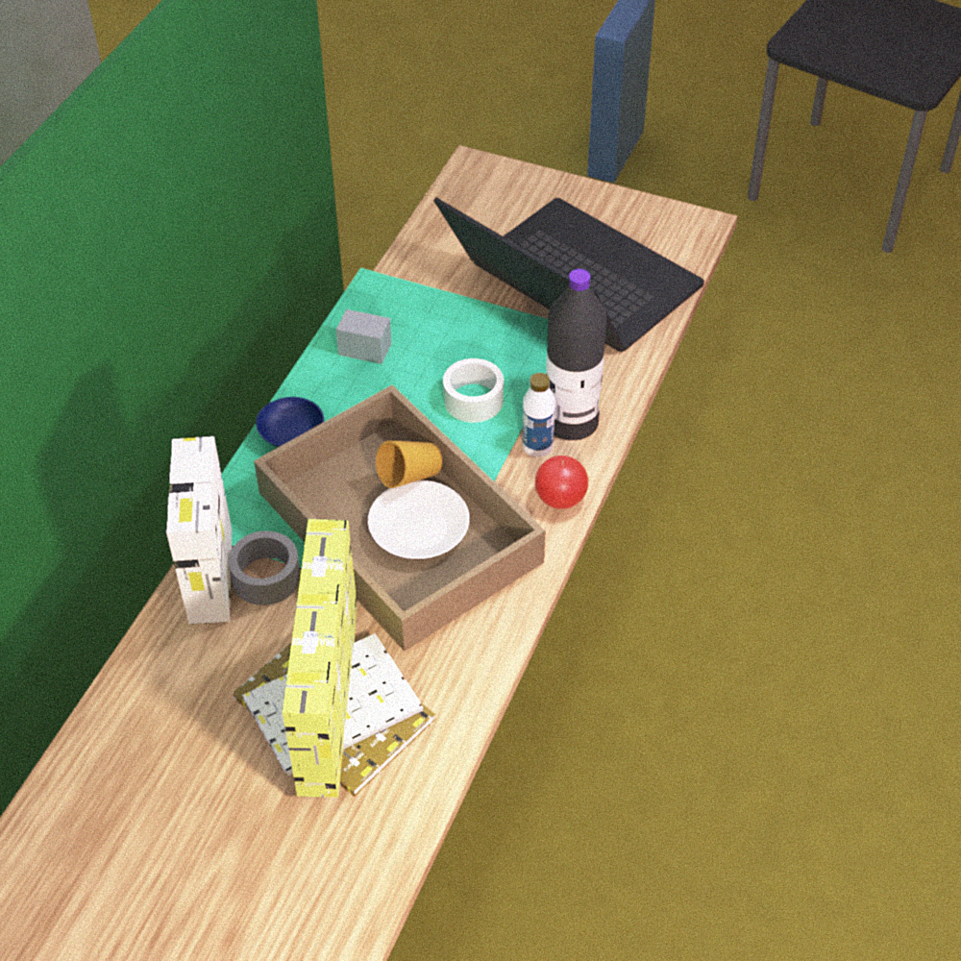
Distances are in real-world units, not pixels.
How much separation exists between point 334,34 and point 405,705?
9.837 ft

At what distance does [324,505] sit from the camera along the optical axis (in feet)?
8.099

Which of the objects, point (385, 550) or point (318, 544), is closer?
point (318, 544)

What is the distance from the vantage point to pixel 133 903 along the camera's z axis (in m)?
2.044

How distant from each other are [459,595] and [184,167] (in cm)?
91.1

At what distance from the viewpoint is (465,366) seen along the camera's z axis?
260.8 centimetres

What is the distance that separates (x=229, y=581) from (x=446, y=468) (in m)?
0.384

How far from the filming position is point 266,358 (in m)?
3.223

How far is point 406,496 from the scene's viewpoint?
2.464 m

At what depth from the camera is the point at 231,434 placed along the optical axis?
124.73 inches

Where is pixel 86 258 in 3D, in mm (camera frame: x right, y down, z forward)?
(-606, -341, 2472)

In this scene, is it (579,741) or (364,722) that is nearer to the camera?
(364,722)

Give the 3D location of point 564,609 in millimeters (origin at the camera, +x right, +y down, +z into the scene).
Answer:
(175, 269, 3339)

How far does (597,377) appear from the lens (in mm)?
2474

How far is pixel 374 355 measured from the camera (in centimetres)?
266.1

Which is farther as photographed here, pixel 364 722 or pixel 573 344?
pixel 573 344

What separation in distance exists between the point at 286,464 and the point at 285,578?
0.223 m

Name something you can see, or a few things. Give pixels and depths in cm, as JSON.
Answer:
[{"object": "bottle", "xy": [576, 357], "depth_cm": 242.0}, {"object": "box", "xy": [321, 659], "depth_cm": 201.2}]
